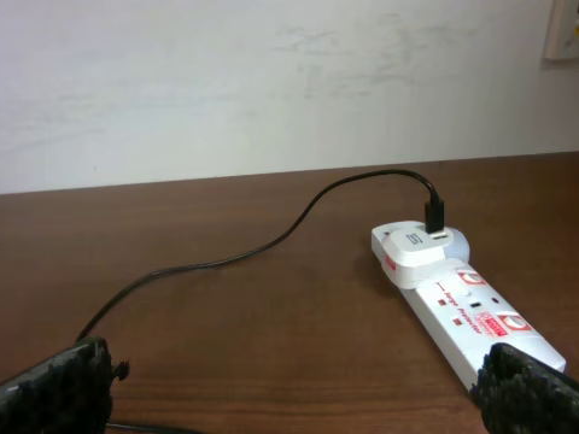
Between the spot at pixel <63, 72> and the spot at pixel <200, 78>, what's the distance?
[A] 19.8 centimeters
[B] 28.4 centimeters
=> A
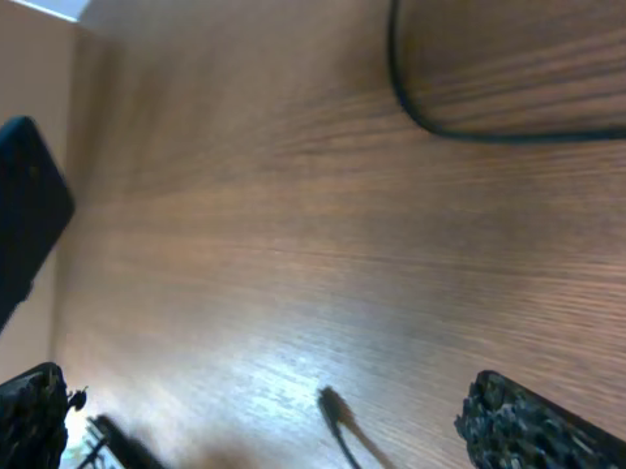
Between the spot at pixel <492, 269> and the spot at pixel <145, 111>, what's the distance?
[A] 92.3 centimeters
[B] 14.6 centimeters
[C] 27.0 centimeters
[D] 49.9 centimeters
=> D
